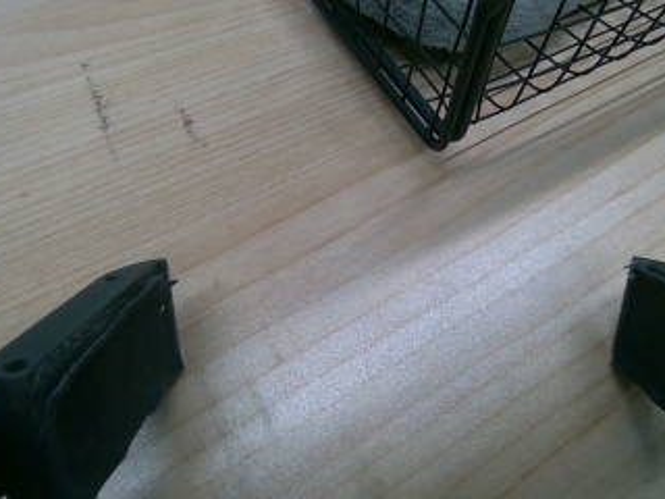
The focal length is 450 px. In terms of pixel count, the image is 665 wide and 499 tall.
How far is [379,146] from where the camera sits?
4.82 inches

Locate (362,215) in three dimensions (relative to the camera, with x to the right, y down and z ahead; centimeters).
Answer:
(0.8, -0.9, 11.3)

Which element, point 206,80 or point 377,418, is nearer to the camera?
point 377,418

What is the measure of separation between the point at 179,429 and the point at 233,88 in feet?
0.307

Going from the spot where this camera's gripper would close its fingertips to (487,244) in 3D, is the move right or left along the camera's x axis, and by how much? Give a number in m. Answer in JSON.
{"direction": "right", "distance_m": 0.024}

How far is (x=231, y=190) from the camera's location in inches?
4.63

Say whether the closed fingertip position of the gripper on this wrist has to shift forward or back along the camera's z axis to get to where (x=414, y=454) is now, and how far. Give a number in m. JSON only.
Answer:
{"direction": "back", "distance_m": 0.025}

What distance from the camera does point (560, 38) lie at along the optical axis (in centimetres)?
13.9

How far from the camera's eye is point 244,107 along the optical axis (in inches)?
5.13

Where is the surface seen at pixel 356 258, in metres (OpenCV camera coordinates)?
(0.006, 0.002, 0.107)

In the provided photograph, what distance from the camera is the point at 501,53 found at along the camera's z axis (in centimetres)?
13.6

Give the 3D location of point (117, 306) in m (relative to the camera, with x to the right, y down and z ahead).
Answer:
(-0.032, 0.009, 0.068)

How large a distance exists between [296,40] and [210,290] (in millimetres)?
85

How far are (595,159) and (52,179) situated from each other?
0.472 feet

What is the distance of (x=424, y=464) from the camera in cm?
8.7

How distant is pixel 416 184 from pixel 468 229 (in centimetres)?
1.8

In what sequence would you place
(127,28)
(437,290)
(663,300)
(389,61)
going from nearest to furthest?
(663,300) → (437,290) → (389,61) → (127,28)

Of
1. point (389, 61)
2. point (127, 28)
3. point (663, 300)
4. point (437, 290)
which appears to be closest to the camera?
point (663, 300)

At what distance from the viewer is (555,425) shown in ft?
0.291

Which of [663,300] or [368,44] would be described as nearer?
[663,300]

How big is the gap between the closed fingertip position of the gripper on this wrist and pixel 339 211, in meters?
0.021

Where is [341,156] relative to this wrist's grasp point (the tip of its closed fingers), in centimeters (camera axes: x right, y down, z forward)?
(-1.1, -3.2, 0.8)

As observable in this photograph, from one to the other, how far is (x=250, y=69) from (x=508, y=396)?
11.4 centimetres

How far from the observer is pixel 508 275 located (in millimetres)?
104

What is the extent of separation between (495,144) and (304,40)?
0.223ft

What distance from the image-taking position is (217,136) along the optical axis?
12.6cm

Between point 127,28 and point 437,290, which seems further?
point 127,28
